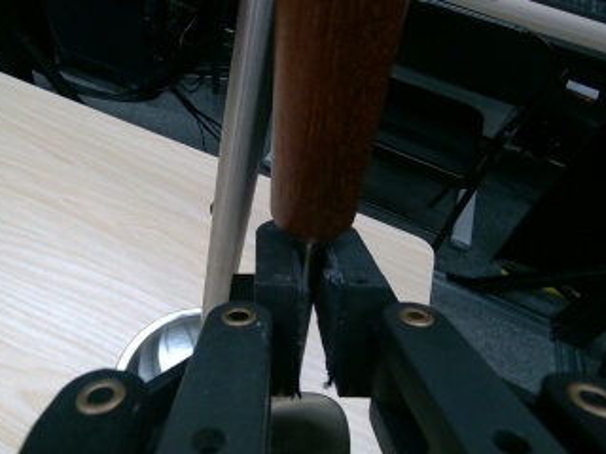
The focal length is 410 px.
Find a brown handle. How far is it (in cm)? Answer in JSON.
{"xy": [338, 34], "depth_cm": 6.3}
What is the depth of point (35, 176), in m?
0.487
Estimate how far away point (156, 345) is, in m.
0.362
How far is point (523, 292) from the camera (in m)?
1.325
